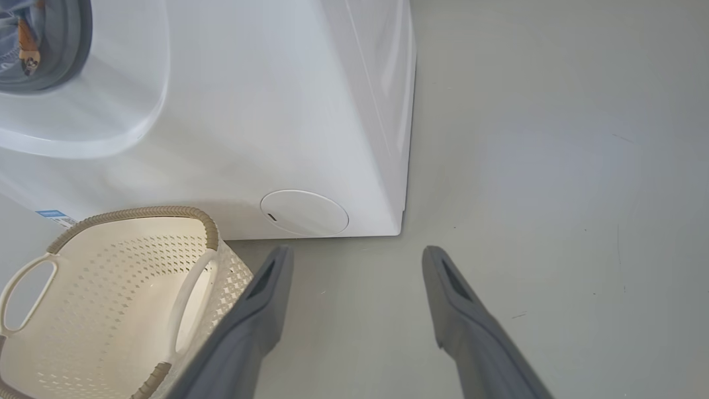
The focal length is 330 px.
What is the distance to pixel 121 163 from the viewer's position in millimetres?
344

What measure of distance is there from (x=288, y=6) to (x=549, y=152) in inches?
14.98

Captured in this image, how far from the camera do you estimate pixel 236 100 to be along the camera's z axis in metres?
0.252

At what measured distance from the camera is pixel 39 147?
34.9 centimetres

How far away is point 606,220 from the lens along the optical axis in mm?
356

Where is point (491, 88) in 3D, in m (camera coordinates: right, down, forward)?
(0.219, -0.178, 0.522)

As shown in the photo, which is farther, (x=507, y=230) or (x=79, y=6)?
(x=507, y=230)

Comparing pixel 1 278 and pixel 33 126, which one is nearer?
pixel 33 126

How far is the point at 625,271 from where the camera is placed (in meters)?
0.323

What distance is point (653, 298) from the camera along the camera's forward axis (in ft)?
0.991

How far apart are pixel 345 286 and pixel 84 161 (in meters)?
0.334

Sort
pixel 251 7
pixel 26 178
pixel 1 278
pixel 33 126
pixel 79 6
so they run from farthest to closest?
pixel 1 278, pixel 26 178, pixel 33 126, pixel 79 6, pixel 251 7

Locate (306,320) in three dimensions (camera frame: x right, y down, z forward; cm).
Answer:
(-6.0, 15.0, 39.8)

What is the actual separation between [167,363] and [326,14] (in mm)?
293

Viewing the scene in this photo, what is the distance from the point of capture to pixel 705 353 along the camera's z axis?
26.6cm

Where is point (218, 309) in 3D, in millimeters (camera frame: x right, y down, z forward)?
(-138, 112, 324)

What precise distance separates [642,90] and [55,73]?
67.3 cm

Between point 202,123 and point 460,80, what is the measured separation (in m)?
0.437

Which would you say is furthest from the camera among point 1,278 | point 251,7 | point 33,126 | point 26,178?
point 1,278

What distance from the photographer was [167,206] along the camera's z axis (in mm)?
382

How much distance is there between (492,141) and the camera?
46.4cm

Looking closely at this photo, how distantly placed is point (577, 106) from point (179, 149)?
0.508 metres

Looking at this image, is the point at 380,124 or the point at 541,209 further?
the point at 541,209
